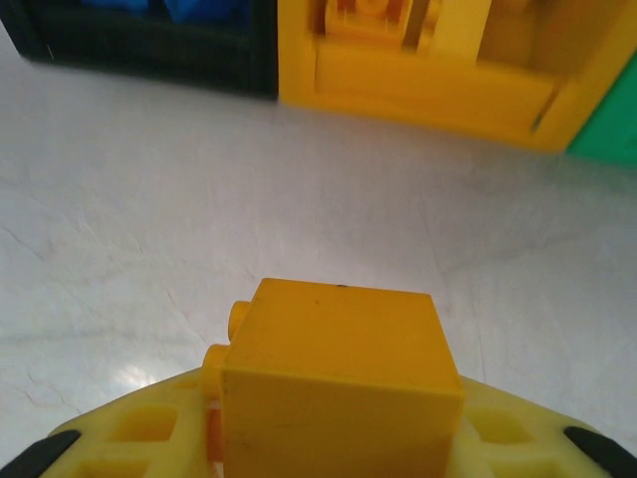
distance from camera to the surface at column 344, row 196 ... 7.7 inches
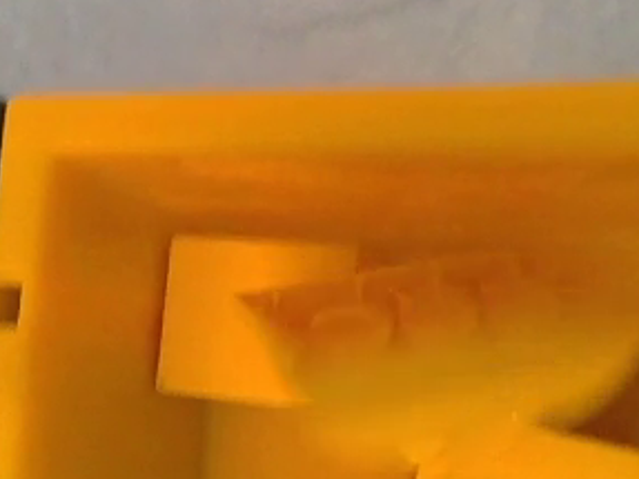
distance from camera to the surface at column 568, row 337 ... 6.5 inches
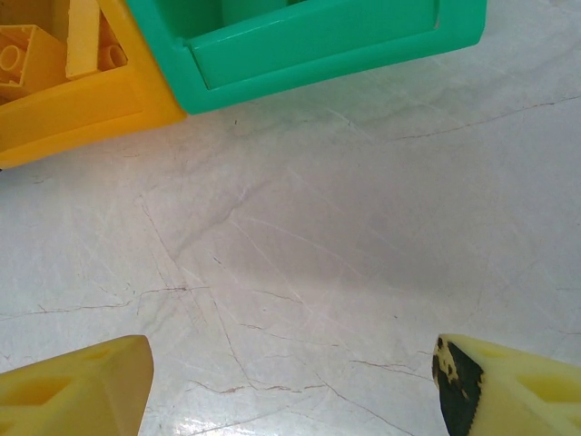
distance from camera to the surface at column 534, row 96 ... 5.6 inches
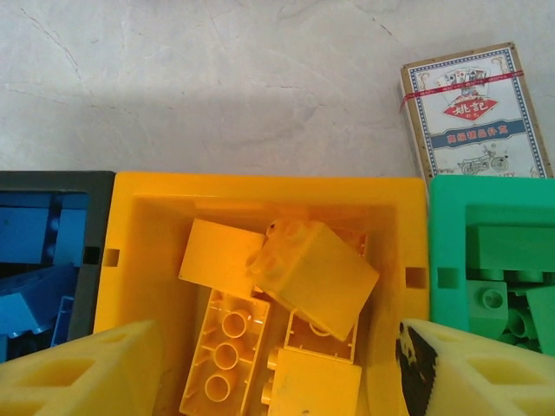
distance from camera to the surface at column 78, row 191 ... 5.5 inches
